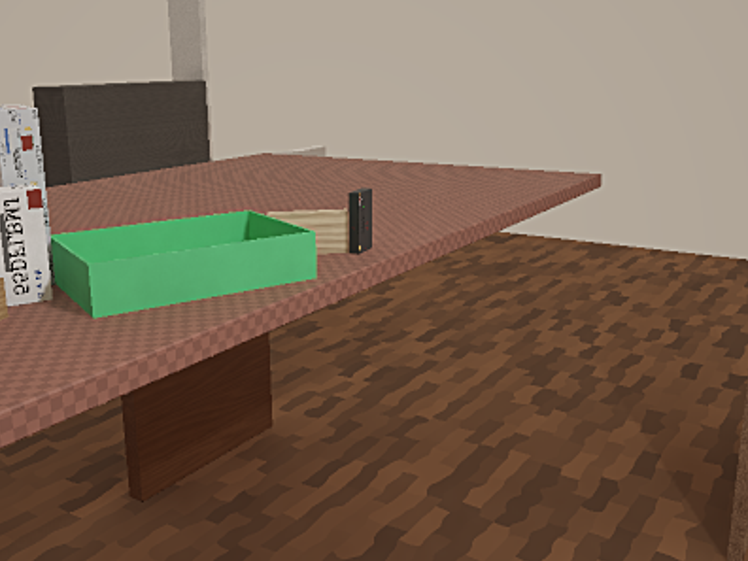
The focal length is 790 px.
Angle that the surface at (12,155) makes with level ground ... 90 deg
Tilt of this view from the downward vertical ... 74 deg
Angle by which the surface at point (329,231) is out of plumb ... 0 deg
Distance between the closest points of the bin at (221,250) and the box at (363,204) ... 10.2 centimetres
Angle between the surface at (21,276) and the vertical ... 0 deg
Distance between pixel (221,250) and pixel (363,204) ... 25.7 centimetres
